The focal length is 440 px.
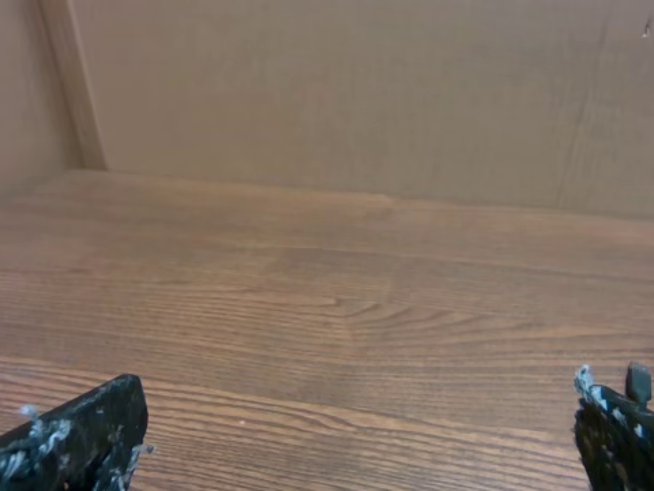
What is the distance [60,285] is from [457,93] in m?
0.485

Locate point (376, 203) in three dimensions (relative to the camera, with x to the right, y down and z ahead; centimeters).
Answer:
(6.8, -5.6, 59.5)

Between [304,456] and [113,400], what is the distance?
21.4cm

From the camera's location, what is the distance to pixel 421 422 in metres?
0.291

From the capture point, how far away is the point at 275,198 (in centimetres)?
62.0

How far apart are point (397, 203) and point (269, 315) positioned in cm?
27.2

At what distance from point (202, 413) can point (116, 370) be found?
0.085 m

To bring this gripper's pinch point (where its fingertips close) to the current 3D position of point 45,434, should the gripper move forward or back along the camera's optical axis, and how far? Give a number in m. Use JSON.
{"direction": "back", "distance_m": 0.024}

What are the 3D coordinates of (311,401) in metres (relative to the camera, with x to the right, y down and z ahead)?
(-0.010, 0.109, 0.311)

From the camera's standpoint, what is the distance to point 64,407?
0.080 meters

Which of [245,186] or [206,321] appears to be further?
[245,186]

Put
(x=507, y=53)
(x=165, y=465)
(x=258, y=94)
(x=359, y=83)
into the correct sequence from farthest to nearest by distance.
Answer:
1. (x=258, y=94)
2. (x=359, y=83)
3. (x=507, y=53)
4. (x=165, y=465)

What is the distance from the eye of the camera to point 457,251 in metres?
0.481

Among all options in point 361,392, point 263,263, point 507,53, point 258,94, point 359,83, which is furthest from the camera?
point 258,94

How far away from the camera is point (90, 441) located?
0.266ft

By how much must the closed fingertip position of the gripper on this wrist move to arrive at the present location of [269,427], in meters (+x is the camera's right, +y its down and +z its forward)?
(-0.045, 0.086, 0.200)

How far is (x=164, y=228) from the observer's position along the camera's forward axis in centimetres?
54.9

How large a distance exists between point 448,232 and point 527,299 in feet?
0.467

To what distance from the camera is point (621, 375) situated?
1.032 ft

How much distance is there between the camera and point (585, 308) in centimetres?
38.5

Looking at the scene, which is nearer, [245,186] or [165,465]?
[165,465]

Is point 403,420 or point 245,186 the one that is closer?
point 403,420

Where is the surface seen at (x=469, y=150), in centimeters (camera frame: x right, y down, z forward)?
(18.9, -12.5, 57.0)

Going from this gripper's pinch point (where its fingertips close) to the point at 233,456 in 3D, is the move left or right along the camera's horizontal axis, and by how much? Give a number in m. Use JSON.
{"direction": "left", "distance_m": 0.065}

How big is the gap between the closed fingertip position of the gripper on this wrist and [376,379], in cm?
24.1

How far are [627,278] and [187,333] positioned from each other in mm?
426

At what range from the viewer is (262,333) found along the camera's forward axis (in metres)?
0.375
